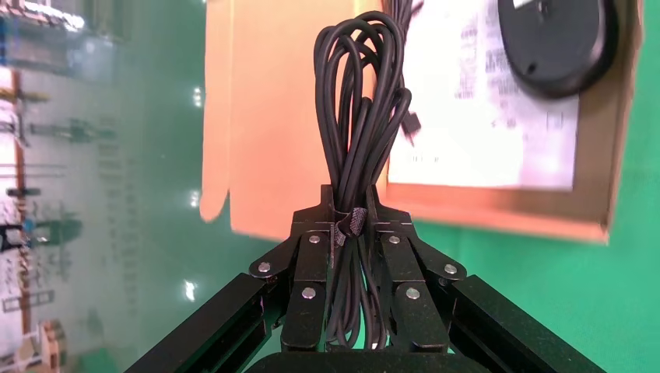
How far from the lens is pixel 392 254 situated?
0.371ft

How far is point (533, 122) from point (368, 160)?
0.496 ft

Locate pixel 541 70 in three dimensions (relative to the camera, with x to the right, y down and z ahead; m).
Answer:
(0.134, -0.077, 0.213)

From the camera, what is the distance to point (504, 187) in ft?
0.818

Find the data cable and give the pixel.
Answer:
[363,93]

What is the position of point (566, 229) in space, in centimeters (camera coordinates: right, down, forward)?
(16.0, 2.7, 22.8)

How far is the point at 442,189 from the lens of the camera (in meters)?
0.279

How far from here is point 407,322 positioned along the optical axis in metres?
0.084

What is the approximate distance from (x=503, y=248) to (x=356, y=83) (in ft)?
0.608

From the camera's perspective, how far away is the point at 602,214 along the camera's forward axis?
0.215m

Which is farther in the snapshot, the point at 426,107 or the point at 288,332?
the point at 426,107

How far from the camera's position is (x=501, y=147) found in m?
0.248

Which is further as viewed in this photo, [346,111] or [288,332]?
[346,111]

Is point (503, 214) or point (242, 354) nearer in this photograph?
point (242, 354)

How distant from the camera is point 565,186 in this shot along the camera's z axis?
0.226 meters

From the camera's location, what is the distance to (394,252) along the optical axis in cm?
11.4

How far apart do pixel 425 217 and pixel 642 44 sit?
6.75 inches

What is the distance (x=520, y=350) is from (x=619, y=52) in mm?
214
